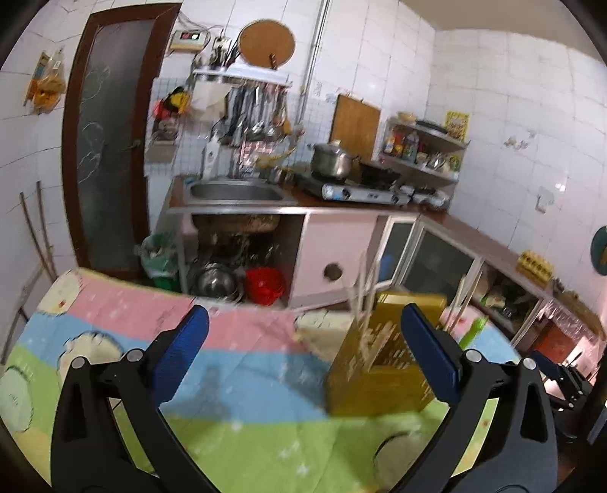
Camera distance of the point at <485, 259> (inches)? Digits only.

42.4

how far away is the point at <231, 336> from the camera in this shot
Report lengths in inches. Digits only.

13.4

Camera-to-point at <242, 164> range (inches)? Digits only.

52.3

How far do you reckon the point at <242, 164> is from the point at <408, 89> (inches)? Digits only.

65.6

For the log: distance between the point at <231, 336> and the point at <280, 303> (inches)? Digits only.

40.8

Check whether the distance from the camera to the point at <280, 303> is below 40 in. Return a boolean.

false

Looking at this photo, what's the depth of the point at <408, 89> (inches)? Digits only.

65.6

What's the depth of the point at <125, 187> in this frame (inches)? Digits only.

43.2

